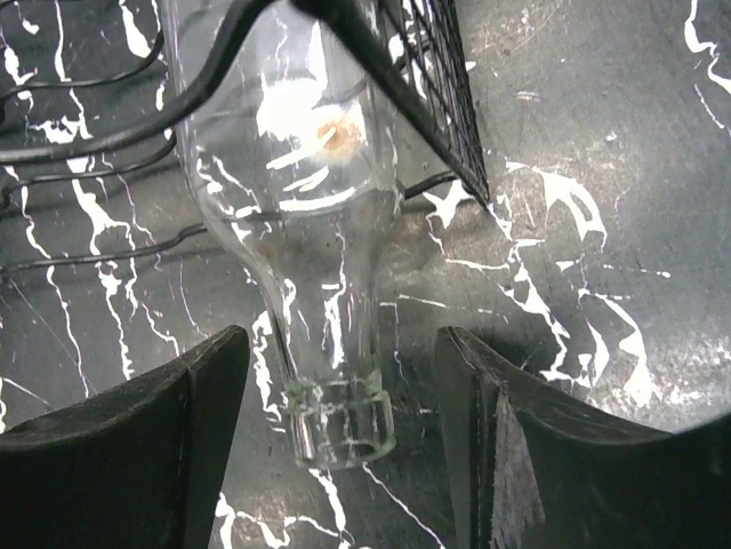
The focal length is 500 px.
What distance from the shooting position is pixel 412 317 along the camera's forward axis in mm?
175

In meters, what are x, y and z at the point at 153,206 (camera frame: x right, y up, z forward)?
(-0.091, 0.029, 0.211)

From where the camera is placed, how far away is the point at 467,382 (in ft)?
0.348

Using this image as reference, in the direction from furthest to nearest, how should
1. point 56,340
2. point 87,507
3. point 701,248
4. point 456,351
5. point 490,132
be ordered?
point 56,340 > point 490,132 > point 701,248 > point 456,351 > point 87,507

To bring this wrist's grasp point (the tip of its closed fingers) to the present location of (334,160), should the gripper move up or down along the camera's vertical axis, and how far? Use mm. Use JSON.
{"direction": "up", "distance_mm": 45}

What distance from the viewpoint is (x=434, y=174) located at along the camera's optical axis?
0.173 m

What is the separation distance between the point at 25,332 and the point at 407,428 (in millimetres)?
189

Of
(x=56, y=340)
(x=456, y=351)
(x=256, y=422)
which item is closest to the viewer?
(x=456, y=351)

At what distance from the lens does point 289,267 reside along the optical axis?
124mm

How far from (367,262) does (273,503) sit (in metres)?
0.117

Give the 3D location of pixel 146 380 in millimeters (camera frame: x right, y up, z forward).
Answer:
(-43, -21, 98)

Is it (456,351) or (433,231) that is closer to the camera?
(456,351)

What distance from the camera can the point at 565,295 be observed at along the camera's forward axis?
0.159m

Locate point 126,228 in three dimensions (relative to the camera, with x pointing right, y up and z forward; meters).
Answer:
(-0.105, 0.020, 0.216)

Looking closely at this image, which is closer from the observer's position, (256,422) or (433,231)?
(433,231)

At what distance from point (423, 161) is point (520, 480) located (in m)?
0.123

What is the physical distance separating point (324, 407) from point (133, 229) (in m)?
0.136

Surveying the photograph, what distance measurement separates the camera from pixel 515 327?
16.4cm

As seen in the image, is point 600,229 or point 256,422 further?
point 256,422

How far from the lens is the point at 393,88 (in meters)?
0.066

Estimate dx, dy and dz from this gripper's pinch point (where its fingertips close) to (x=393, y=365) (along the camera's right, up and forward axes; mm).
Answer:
(17, -13, 28)

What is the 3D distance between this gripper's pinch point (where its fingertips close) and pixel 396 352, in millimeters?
34

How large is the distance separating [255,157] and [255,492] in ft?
0.455

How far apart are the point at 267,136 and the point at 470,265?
0.279ft

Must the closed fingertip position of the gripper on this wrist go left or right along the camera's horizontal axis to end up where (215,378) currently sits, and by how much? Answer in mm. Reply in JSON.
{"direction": "left", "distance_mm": 28}

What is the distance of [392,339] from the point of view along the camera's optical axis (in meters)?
0.177

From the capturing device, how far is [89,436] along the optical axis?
0.214ft
